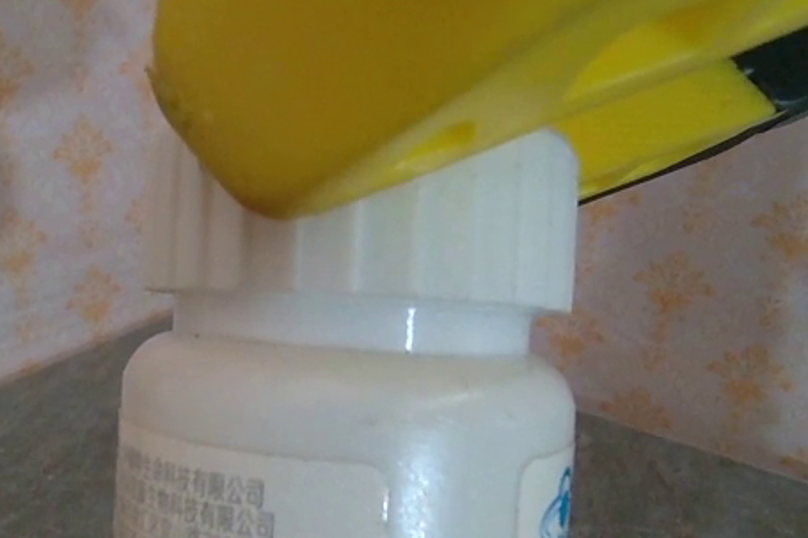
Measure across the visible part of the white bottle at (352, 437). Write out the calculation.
Real size ≈ 4.1 cm
Edges: (119, 434), (573, 440)
Apparent size = √((573 - 119)² + (440 - 434)²) = 454 px
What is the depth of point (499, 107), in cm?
4.4
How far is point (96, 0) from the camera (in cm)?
53.1
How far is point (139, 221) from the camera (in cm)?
63.1
